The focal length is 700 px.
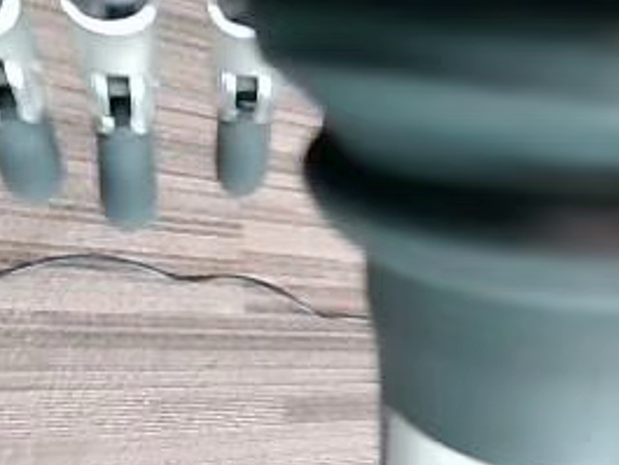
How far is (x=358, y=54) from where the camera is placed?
2.26 inches

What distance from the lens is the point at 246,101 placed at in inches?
6.40

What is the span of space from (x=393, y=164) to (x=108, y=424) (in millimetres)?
579

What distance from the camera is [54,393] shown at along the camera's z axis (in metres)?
0.567

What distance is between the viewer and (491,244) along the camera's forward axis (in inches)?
2.51

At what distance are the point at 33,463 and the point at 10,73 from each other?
0.485m

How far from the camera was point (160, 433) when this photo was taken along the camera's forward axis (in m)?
0.612

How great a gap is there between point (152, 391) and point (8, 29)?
52.1cm

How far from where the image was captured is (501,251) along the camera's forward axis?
2.52 inches

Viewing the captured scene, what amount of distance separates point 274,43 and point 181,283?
0.612 meters

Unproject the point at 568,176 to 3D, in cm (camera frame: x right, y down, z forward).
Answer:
(2.2, -0.4, 6.6)

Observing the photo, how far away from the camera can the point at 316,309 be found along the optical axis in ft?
2.427

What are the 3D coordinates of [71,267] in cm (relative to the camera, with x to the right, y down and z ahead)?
(-20.9, 3.0, 60.2)

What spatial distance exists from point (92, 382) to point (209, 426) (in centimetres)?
12.1

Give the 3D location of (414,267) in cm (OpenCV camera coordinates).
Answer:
(0.9, 0.3, 6.7)

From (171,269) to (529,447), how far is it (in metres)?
0.602

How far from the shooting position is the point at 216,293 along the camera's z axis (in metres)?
0.679

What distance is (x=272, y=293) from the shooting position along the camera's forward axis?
713mm
